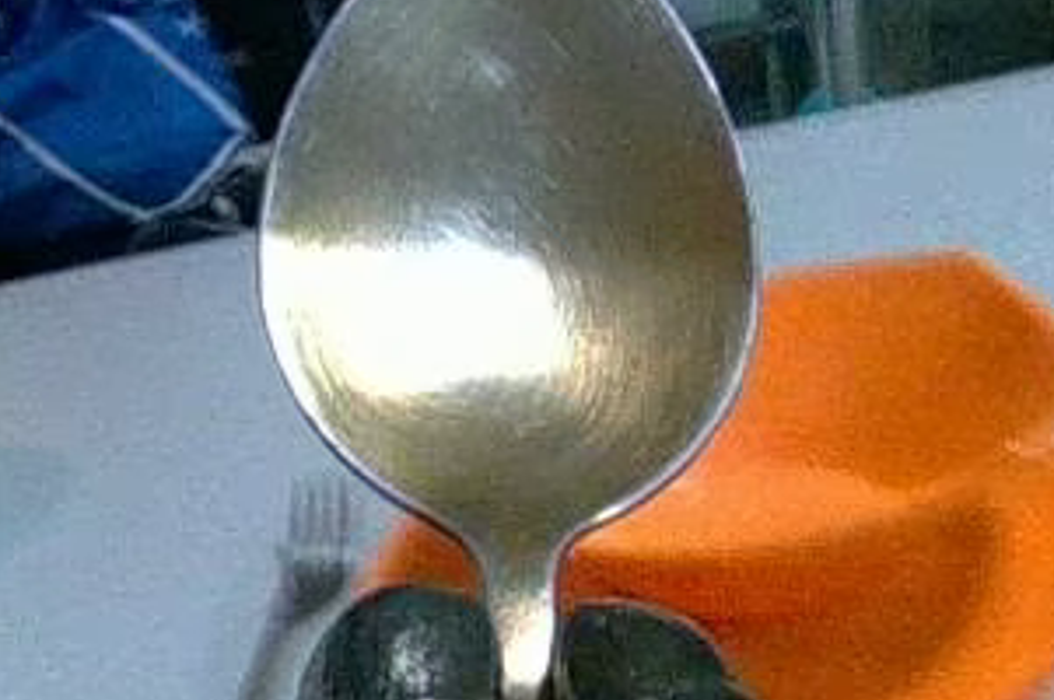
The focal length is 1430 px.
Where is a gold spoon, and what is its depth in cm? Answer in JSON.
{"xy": [509, 285], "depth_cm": 12.1}
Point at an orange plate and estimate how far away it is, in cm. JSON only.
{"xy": [1003, 631], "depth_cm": 33.4}
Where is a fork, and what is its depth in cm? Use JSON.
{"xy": [250, 684], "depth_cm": 42.2}
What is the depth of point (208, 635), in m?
0.452
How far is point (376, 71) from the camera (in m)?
0.124
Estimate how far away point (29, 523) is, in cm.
56.8
